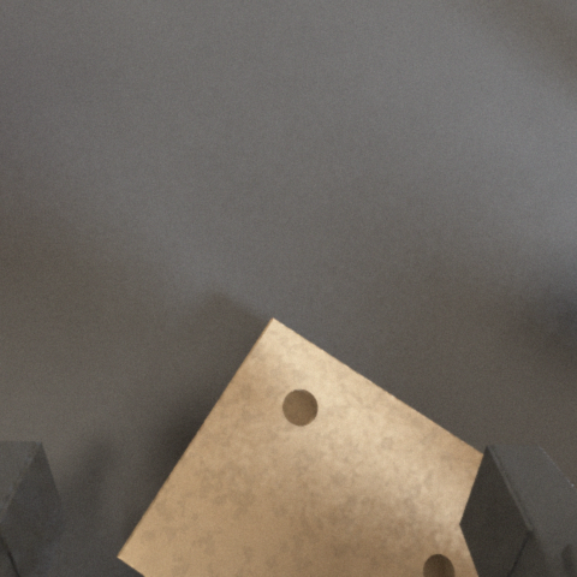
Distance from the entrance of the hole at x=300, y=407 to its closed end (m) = 0.005
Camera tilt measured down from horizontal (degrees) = 70
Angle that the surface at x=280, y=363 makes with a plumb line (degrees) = 90
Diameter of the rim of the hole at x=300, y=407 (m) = 0.009
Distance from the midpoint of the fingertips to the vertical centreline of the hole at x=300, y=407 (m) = 0.019
